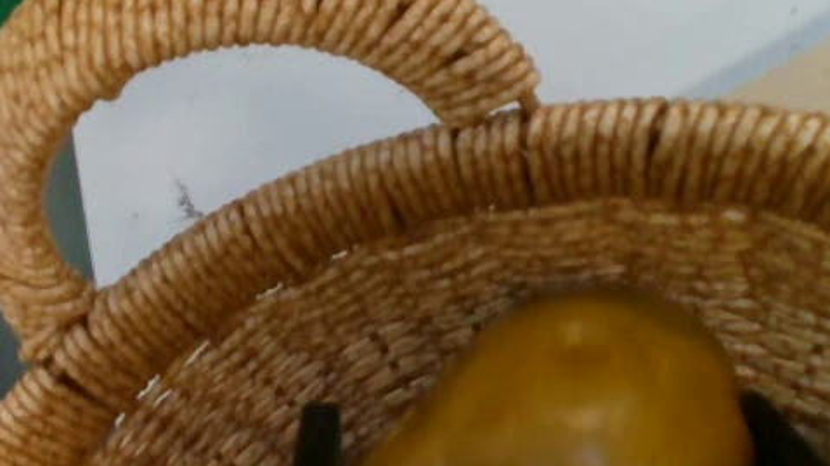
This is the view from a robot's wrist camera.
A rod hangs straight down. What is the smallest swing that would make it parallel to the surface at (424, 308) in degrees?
21
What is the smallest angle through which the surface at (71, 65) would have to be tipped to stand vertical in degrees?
70
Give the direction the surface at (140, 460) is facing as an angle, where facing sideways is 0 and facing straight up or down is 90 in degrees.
13
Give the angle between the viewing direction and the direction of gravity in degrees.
29
